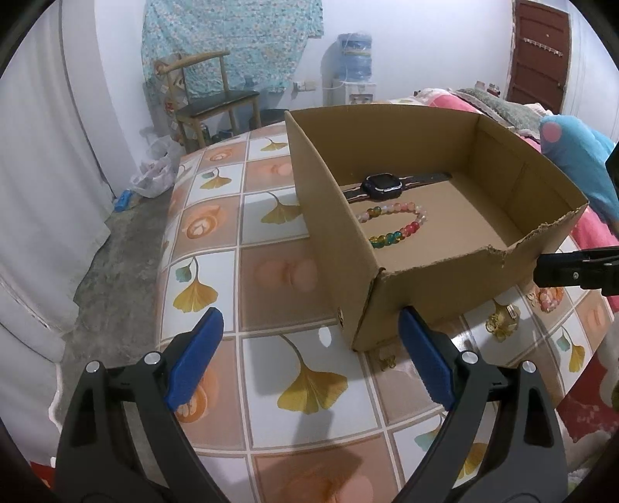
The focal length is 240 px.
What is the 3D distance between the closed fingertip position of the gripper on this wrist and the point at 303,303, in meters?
0.07

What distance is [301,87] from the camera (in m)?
1.51

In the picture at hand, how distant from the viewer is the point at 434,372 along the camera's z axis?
0.228 feet

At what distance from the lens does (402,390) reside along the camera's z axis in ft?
0.48

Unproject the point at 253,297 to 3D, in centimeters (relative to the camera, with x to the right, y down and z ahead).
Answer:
(-5.2, 4.5, 20.9)

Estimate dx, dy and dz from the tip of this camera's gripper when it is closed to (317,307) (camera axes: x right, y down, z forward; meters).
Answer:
(0.006, 0.016, 0.069)

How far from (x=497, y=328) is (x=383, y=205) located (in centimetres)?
19.3

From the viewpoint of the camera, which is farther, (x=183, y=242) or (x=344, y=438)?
(x=183, y=242)

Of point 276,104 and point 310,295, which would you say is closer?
point 310,295

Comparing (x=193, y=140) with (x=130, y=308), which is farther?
(x=193, y=140)

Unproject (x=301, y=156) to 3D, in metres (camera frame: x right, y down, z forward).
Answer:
(-0.008, -0.079, 0.195)

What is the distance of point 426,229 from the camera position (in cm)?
25.0

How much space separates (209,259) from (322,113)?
0.20 metres

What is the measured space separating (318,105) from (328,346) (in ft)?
6.28

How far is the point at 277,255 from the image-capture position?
9.46 inches

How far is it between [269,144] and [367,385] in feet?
1.39

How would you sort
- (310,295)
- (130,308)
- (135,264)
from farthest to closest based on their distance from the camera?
(135,264), (130,308), (310,295)

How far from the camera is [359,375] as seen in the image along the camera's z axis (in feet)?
0.52

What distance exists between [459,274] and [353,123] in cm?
22.2

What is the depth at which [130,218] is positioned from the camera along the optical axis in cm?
106.9

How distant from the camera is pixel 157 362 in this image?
0.06m

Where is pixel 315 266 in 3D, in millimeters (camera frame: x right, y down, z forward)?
(5, 18, 229)

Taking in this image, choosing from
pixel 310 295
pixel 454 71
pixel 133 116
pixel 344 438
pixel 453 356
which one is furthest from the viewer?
pixel 454 71

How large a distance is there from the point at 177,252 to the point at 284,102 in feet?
5.70

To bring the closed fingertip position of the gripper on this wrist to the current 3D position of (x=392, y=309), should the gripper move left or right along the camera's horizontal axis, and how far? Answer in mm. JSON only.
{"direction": "right", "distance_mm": 40}

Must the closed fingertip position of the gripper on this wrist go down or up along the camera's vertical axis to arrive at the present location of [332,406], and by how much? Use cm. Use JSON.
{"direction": "down", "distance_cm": 8.0}

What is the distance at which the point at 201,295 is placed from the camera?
21.0cm
